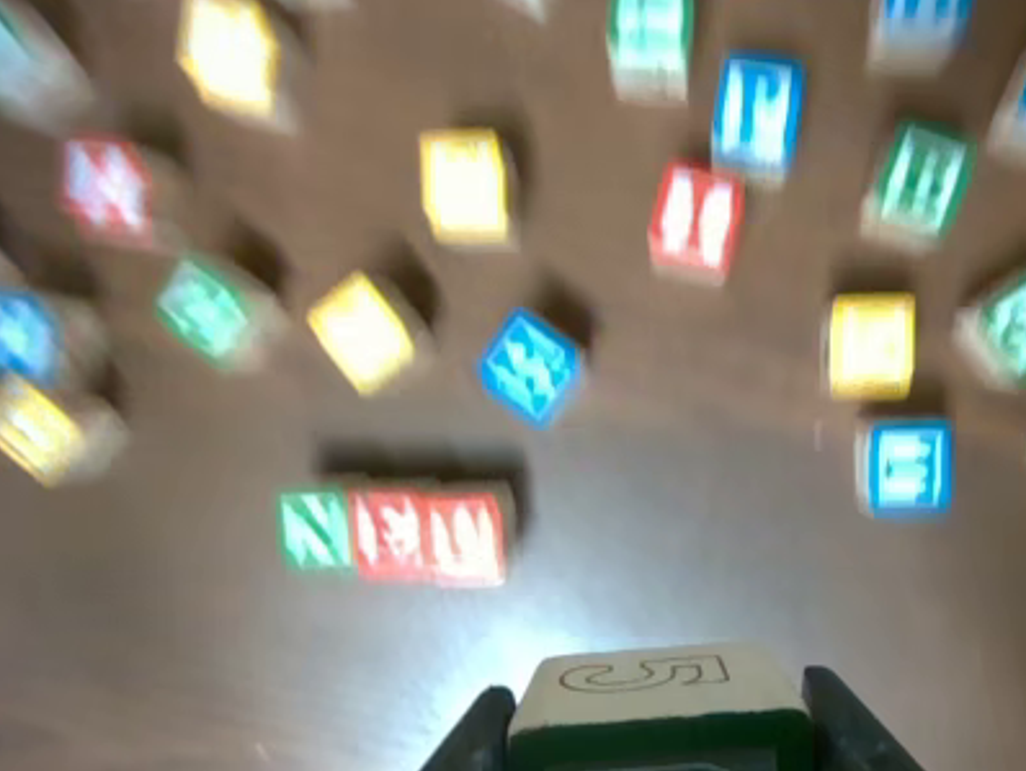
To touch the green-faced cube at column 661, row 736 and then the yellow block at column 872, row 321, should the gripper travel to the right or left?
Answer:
Right
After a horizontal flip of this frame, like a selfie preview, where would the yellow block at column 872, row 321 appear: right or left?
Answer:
Left
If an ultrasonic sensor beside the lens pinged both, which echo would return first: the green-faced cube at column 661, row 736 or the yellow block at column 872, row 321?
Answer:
The green-faced cube
